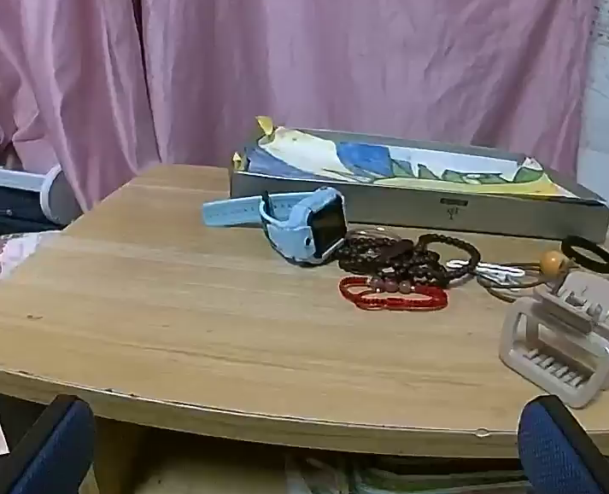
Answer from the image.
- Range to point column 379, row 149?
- 64.3 cm
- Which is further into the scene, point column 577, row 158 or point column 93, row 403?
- Point column 577, row 158
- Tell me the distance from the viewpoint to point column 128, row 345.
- 24.2 cm
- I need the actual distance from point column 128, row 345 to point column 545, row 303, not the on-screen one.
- 20.2 cm
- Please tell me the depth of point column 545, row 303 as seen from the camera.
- 23.2 cm
